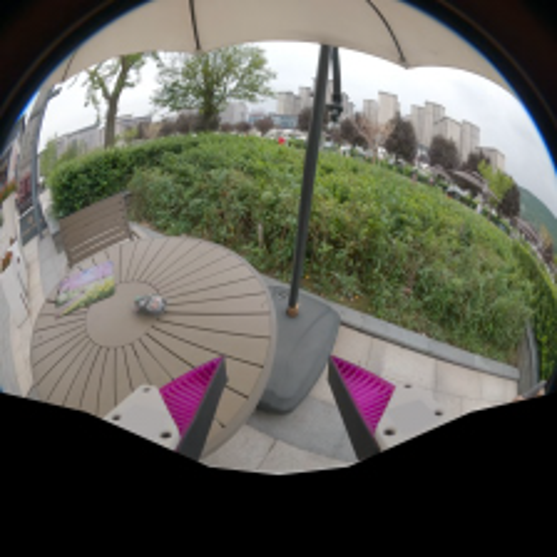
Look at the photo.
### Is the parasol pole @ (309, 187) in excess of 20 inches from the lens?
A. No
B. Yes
B

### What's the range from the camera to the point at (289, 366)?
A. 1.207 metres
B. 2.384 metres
A

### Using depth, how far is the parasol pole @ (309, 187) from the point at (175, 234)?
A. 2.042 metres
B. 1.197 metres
A

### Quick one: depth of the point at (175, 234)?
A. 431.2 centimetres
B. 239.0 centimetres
B

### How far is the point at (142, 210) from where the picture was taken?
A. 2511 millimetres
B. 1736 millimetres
A

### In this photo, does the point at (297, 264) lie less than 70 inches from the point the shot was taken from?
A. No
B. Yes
B

